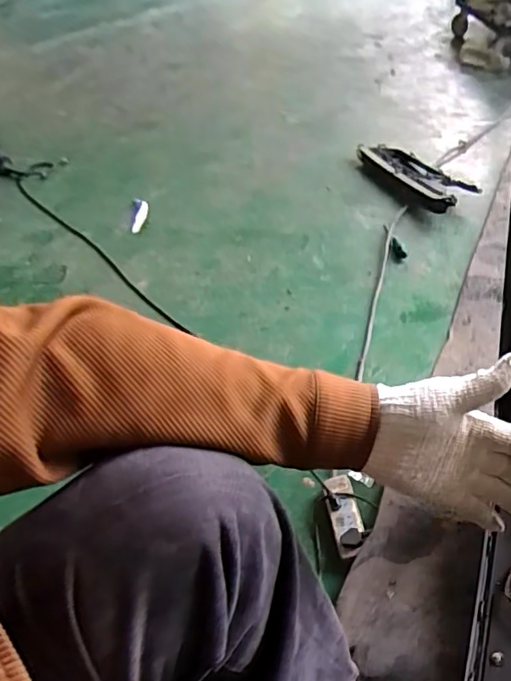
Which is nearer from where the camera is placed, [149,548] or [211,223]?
[149,548]

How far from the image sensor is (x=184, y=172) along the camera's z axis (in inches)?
82.26

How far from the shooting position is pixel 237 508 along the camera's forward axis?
37.2cm

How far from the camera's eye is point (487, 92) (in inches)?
93.88

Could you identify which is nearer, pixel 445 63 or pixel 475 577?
pixel 475 577

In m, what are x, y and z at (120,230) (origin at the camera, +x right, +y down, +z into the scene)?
(-0.346, -0.250, 1.856)

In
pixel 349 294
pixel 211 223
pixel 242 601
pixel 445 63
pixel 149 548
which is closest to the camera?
pixel 149 548

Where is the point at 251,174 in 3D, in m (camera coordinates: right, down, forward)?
(0.031, -0.474, 2.040)

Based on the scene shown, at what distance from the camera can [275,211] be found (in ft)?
6.133

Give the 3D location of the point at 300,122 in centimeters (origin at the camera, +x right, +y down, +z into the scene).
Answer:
(22.4, -74.6, 239.1)

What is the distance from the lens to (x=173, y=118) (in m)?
2.368

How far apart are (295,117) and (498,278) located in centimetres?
126.1

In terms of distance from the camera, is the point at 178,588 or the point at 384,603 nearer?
the point at 178,588

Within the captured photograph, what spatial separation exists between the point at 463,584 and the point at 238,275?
3.544ft

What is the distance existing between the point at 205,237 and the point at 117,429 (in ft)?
4.543

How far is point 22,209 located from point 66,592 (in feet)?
5.881

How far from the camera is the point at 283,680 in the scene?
443 millimetres

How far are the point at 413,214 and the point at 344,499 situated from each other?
107.5cm

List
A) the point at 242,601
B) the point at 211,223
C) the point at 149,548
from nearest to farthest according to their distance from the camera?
the point at 149,548
the point at 242,601
the point at 211,223

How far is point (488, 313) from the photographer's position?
4.383 feet

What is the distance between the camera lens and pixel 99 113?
2.456 metres

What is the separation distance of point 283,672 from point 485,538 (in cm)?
44.2

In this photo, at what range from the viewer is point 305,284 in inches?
60.06
